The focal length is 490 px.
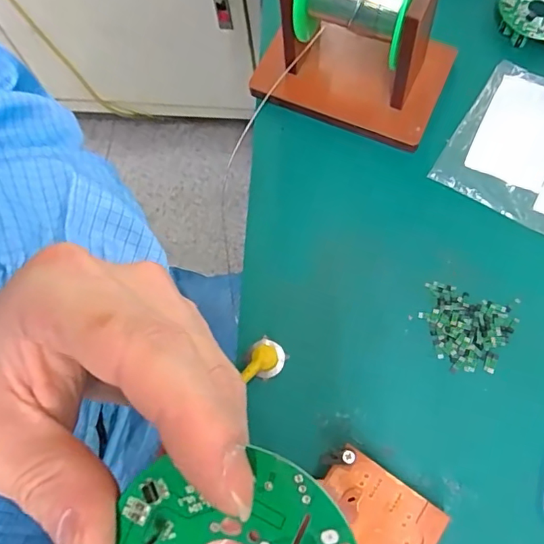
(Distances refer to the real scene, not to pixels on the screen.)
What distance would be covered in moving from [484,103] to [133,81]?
2.754ft

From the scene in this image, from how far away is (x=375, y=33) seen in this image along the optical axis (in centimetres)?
33.7

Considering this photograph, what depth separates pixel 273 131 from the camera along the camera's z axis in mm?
391

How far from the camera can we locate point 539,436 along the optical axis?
28.1 centimetres

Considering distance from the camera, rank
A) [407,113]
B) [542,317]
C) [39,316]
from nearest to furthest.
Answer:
[39,316]
[542,317]
[407,113]

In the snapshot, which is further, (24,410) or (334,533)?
(24,410)

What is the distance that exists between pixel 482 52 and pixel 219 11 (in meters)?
0.65

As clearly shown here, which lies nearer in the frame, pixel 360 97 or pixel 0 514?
pixel 0 514

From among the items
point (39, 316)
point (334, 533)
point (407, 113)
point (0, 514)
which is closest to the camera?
point (334, 533)

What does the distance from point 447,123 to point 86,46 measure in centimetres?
83.8

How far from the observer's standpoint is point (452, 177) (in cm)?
35.5

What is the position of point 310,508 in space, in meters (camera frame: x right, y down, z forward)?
(0.009, 0.055, 0.111)

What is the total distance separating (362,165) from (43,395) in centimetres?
28.5

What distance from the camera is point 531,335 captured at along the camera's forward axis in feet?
1.01

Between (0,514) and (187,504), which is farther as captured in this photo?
(0,514)

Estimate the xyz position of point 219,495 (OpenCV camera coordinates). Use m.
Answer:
(-0.010, 0.047, 0.102)

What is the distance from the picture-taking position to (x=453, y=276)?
1.075 ft

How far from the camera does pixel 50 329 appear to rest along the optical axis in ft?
0.43

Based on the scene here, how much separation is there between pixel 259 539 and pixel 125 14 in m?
1.01

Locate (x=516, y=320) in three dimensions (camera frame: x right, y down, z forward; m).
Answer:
(0.165, 0.033, 0.312)

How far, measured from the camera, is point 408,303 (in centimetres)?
32.5

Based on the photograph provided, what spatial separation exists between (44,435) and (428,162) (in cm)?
31.3

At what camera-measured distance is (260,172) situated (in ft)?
1.25
